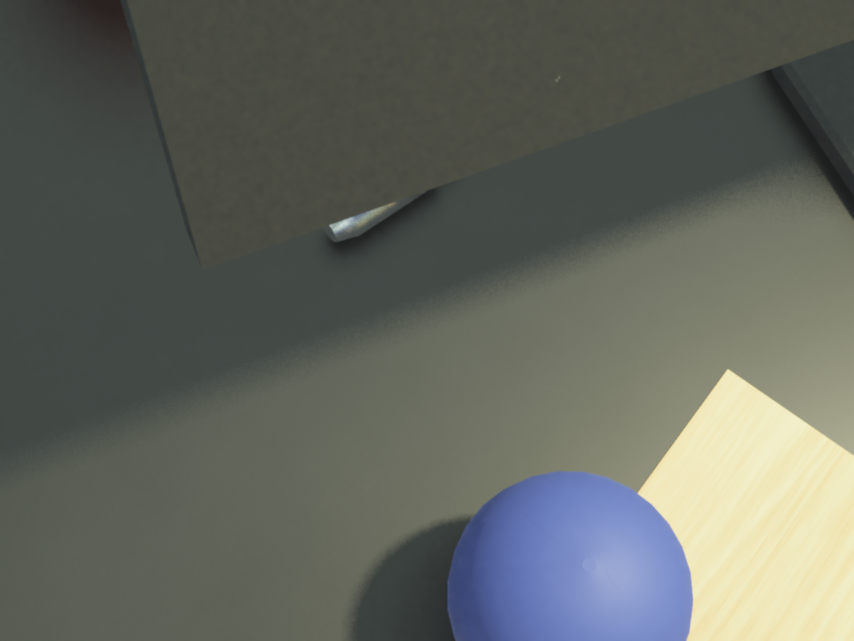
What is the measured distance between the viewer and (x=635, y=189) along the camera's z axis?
1.173ft

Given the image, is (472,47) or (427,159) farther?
(427,159)

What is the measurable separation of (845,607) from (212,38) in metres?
0.235

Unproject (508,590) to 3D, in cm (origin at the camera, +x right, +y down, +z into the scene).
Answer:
(1.7, 5.8, 25.4)

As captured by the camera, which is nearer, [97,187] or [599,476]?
[599,476]

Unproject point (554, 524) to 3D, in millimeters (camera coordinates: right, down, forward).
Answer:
(27, 44, 257)

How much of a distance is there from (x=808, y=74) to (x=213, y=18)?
26.6cm

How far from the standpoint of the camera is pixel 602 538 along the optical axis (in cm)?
25.4

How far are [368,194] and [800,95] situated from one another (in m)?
0.213

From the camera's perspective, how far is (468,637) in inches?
10.35

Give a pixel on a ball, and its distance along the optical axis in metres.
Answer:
(569, 566), 0.251 metres

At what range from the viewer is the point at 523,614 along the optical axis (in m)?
0.251

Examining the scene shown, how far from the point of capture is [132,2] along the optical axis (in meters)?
0.138

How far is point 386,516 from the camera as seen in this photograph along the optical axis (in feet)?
1.024

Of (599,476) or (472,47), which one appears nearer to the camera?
(472,47)

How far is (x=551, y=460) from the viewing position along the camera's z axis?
0.320 meters

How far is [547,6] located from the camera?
0.174 metres

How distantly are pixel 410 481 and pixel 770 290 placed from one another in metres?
0.120
